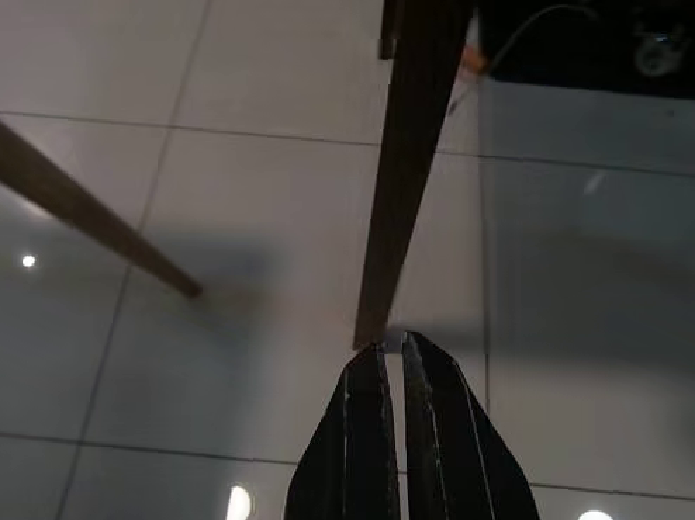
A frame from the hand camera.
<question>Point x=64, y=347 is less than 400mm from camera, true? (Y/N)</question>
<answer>N</answer>
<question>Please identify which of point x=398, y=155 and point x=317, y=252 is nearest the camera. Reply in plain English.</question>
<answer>Point x=398, y=155 is closest.</answer>
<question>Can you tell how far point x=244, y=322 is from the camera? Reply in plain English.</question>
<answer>Roughly 840mm from the viewpoint.</answer>
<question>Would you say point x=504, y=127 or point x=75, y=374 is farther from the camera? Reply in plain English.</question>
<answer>Point x=504, y=127, by depth.</answer>
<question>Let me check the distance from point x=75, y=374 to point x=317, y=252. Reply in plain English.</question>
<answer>The distance is about 396mm.</answer>
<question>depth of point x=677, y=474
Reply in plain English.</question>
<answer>Around 754mm.</answer>
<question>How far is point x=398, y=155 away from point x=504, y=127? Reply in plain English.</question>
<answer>They're about 621mm apart.</answer>
